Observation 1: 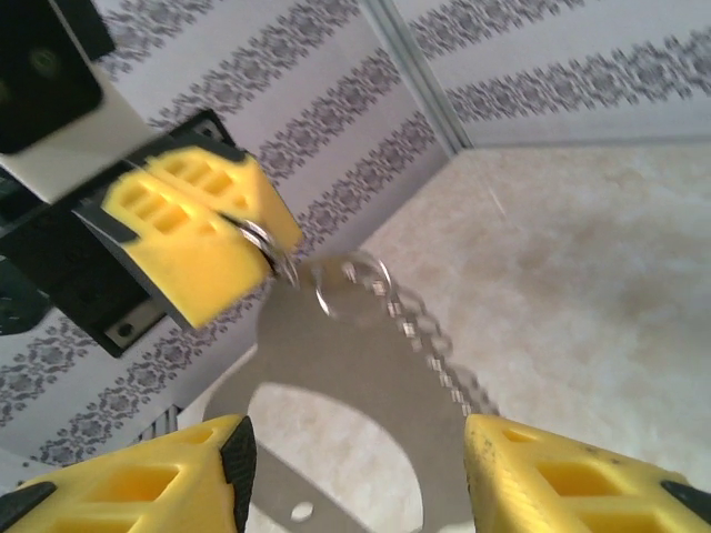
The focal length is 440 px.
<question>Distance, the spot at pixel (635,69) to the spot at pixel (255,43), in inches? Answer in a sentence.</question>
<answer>Going straight from the spot at pixel (635,69) to the spot at pixel (255,43) covers 21.3 in.</answer>
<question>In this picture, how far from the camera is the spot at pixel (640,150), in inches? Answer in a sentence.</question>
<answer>Relative to the camera, the spot at pixel (640,150) sits at a depth of 20.3 in.</answer>
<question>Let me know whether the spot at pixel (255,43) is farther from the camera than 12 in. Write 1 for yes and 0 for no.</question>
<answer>1</answer>
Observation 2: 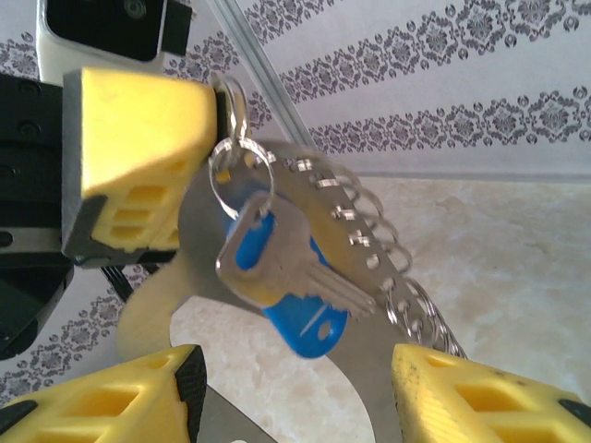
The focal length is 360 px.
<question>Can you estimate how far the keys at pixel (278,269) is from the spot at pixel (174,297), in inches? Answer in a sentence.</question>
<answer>A straight line from the spot at pixel (174,297) to the keys at pixel (278,269) would be 1.5 in long.</answer>
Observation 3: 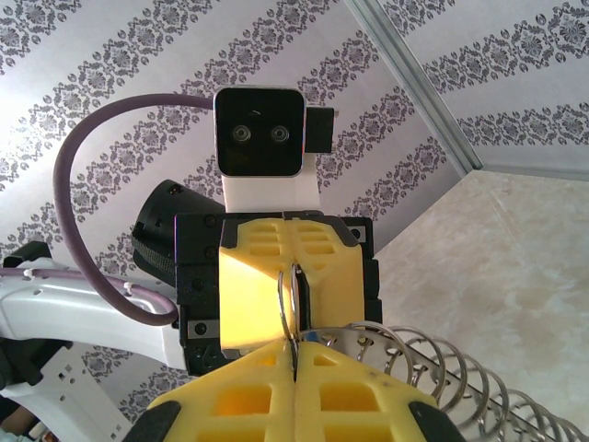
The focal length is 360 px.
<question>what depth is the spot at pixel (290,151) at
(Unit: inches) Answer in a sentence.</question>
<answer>The estimated depth of the spot at pixel (290,151) from the camera is 7.0 in.</answer>
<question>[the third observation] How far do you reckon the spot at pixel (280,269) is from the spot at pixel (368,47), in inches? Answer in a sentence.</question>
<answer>The actual distance between the spot at pixel (280,269) and the spot at pixel (368,47) is close to 29.2 in.</answer>
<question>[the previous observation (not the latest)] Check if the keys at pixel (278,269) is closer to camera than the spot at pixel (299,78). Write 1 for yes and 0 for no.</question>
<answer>1</answer>
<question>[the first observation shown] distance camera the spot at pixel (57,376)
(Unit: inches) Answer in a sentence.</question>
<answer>The camera sees the spot at pixel (57,376) at a depth of 27.0 in.</answer>
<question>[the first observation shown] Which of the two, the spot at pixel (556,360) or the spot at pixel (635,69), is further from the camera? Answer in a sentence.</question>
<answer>Between the spot at pixel (556,360) and the spot at pixel (635,69), the greater distance from the camera belongs to the spot at pixel (635,69).</answer>
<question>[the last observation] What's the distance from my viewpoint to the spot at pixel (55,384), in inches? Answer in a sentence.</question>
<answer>The camera sees the spot at pixel (55,384) at a depth of 14.8 in.</answer>
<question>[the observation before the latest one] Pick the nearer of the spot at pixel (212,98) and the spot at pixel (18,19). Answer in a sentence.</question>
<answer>Measured from the camera, the closer of the spot at pixel (212,98) and the spot at pixel (18,19) is the spot at pixel (212,98).</answer>
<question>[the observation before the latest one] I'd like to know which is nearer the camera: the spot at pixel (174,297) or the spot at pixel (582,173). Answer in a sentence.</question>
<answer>Depth-wise, of the spot at pixel (174,297) and the spot at pixel (582,173), the nearer is the spot at pixel (174,297).</answer>
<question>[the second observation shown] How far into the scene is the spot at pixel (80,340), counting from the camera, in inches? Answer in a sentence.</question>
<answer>The z-distance from the camera to the spot at pixel (80,340) is 25.8 in.</answer>
